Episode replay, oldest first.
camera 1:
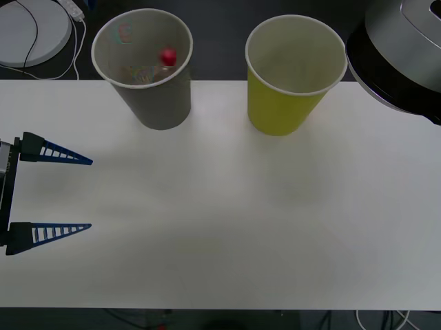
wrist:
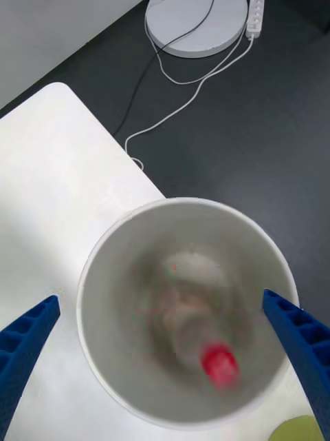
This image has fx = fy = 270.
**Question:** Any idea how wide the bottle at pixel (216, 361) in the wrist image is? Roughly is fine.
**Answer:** about 8 centimeters

